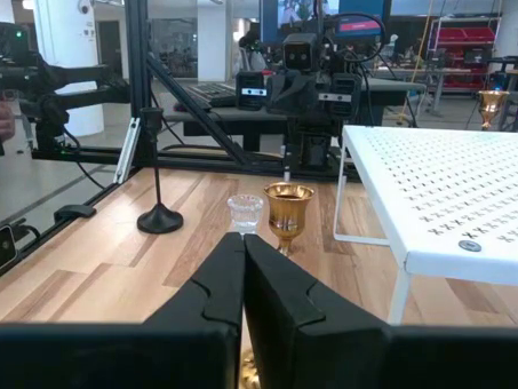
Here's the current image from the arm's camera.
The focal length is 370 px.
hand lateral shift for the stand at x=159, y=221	left by 8.3 cm
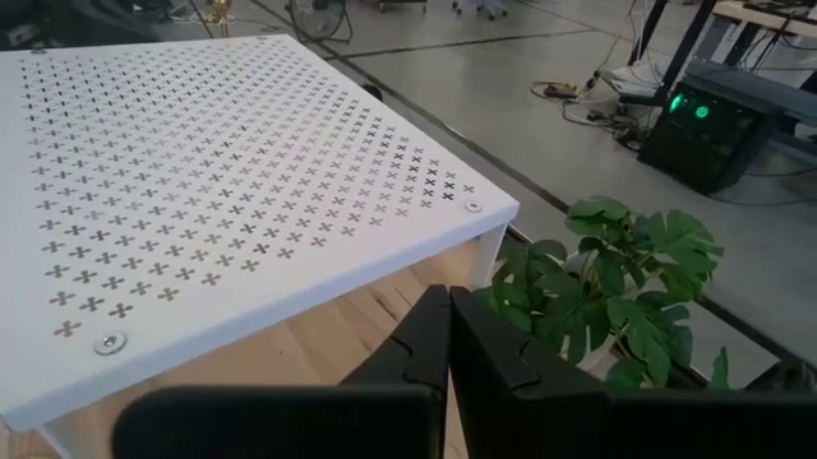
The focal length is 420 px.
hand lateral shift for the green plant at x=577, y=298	right by 9.9 cm
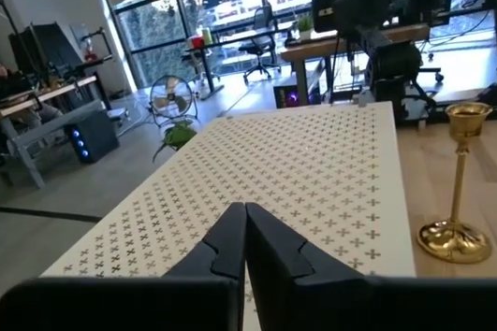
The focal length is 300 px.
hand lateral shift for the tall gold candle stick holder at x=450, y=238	right by 25.1 cm
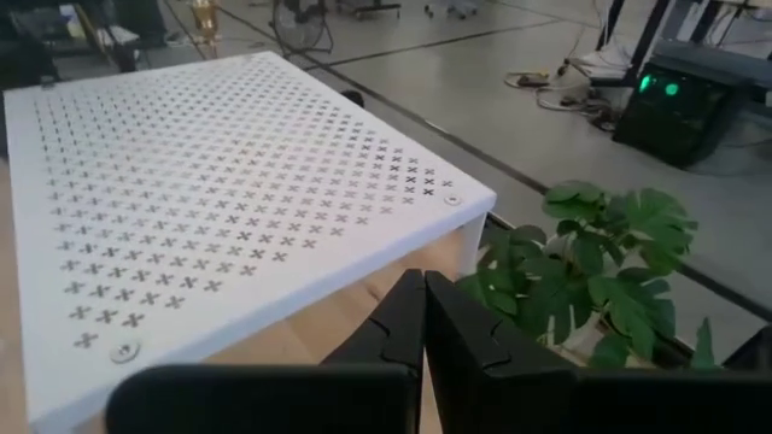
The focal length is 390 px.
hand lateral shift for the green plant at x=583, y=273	right by 12.1 cm
